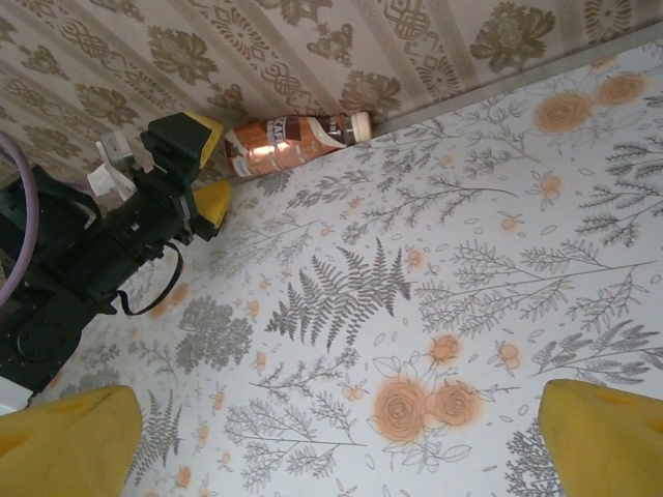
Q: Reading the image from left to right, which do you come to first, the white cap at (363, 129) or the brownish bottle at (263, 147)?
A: the brownish bottle
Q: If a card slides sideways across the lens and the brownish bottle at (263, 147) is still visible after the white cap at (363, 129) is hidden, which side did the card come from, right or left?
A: right
